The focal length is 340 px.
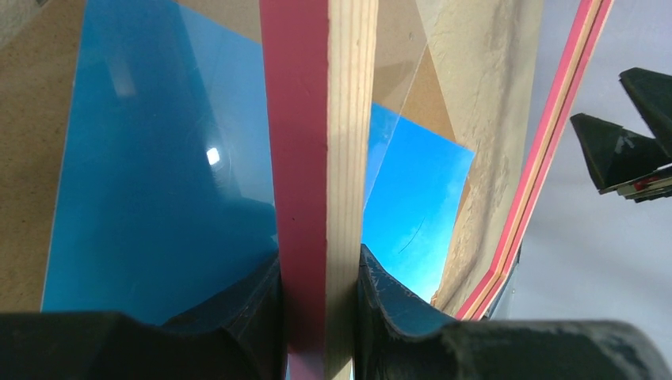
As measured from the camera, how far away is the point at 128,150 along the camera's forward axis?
0.303 ft

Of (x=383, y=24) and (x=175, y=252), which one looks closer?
(x=175, y=252)

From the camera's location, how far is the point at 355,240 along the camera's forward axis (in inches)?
3.89

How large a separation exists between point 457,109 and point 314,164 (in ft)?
0.75

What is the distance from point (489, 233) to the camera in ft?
1.53

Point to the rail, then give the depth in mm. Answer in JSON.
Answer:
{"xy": [317, 158], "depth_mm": 80}

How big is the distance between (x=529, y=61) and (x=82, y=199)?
0.48m

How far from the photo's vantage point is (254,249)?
0.444 feet

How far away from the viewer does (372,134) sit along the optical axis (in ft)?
0.59

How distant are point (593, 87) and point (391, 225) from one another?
41.8 centimetres

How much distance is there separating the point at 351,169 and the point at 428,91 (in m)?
0.16

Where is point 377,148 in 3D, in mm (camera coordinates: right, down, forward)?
(20, -25, 188)

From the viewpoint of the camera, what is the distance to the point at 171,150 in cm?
10.1

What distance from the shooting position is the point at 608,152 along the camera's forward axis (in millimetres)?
335

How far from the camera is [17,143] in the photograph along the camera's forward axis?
75 mm

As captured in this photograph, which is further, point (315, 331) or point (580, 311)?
point (580, 311)

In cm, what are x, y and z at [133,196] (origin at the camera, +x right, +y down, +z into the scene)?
(-5.9, 0.1, 9.6)

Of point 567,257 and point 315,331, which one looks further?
point 567,257
